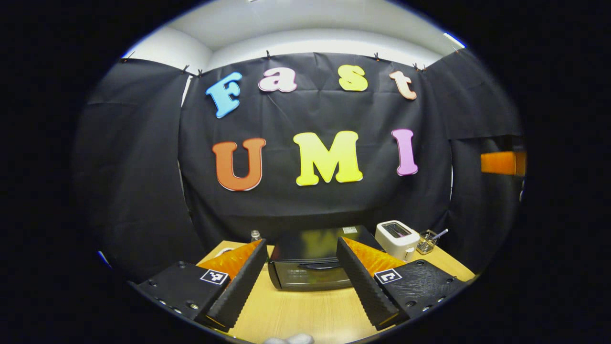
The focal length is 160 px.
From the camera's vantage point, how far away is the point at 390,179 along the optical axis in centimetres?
70.9

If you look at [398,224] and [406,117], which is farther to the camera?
[406,117]

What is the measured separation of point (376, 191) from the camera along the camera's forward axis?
712 millimetres

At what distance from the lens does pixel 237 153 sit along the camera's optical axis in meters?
0.71

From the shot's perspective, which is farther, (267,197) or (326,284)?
(267,197)

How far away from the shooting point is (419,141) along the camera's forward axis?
68.7cm

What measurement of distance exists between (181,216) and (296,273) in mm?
723

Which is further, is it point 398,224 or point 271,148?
point 271,148

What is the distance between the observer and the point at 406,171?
0.70 meters

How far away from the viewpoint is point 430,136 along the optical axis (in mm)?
658

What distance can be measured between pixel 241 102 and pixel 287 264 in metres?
0.86

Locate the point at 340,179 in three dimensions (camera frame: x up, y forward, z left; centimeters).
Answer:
(-2.5, 72.4, -17.8)

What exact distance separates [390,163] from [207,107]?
1.09 m

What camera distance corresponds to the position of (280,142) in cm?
72.2

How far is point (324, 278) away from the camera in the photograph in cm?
32.0

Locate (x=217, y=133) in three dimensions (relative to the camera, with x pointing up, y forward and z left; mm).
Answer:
(257, 702, 468)

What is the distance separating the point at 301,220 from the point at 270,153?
398 millimetres

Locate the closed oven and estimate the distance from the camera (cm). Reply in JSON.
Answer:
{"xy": [312, 260], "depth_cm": 32.5}
